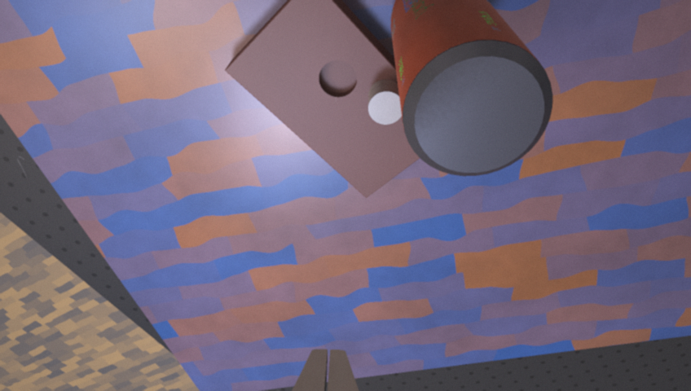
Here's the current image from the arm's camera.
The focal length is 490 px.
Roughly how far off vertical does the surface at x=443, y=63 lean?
46°.

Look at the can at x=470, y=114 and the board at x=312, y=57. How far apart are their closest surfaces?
0.6 cm.

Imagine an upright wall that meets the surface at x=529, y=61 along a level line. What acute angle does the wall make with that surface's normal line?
46°.

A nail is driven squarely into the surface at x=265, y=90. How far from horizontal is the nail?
90°.

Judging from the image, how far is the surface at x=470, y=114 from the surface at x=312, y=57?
13.5 cm.

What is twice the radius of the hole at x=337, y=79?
2.3 cm.

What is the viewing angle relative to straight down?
35°.

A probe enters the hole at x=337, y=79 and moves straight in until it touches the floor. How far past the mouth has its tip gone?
0.7 cm.

